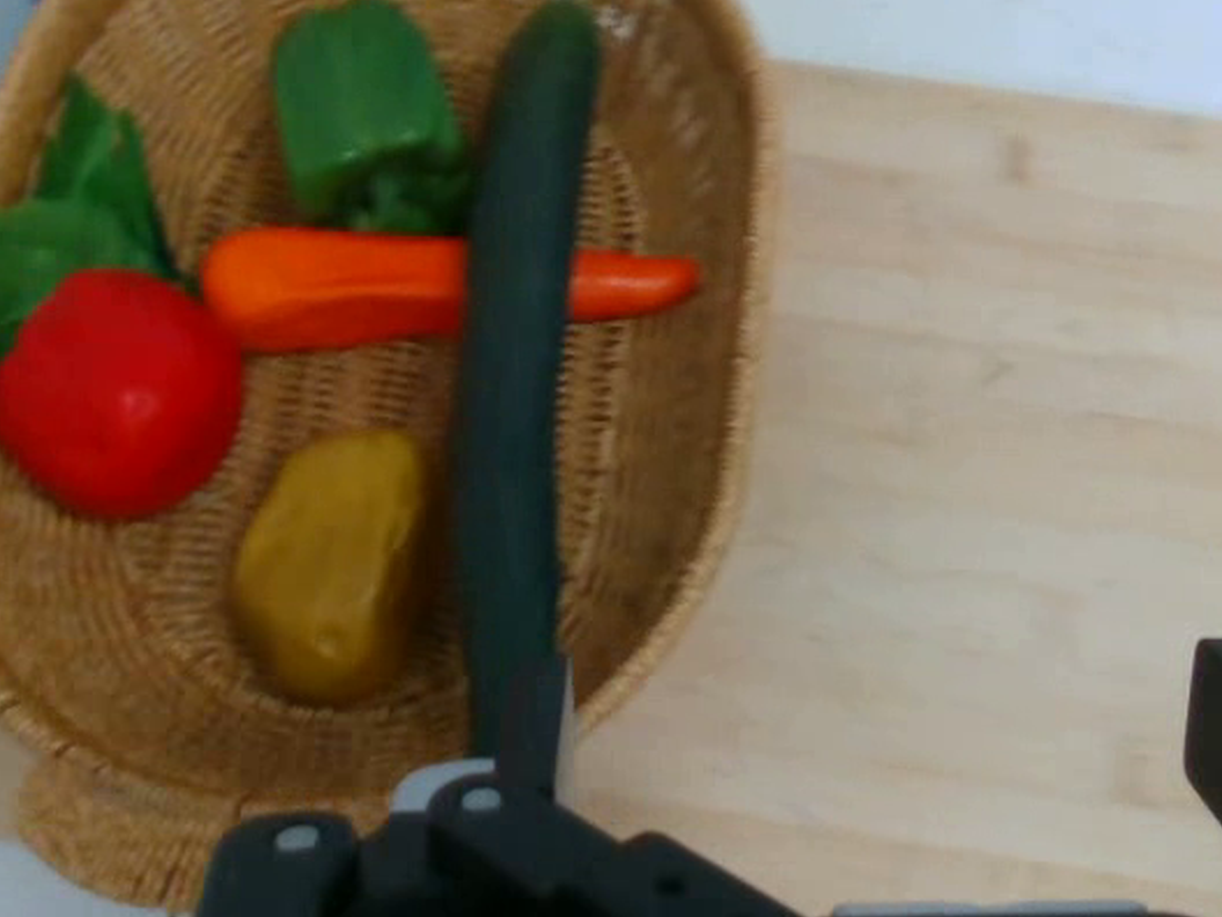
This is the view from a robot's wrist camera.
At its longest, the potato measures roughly 8.9 centimeters.
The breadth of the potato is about 5.9 centimeters.
